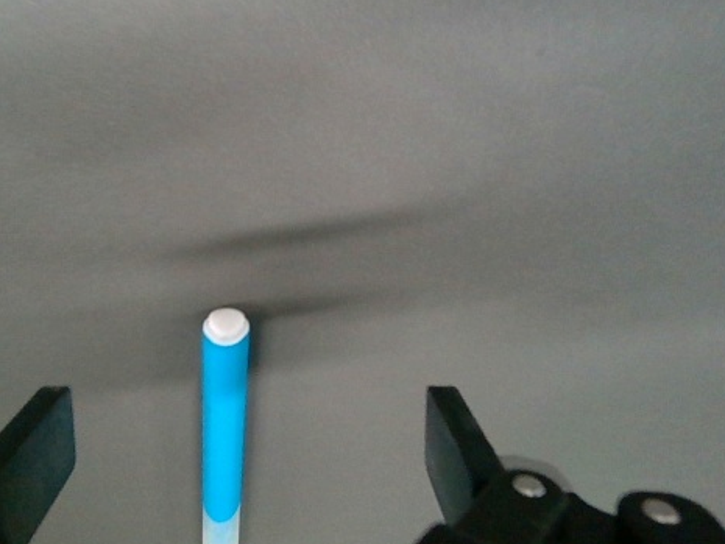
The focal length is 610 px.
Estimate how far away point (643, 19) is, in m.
0.164
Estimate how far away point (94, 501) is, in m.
0.247
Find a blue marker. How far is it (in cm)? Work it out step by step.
Position in the image: (226, 326)
Edge pixels: (203, 437), (244, 438)
Span in the image = √((244 − 203)² + (438 − 437)²) = 41 px
Real span ≈ 1.4 cm
Depth = focal length × real span ÷ span in the image = 610 × 1.4 ÷ 41 = 20.8 cm
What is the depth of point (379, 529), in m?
0.261
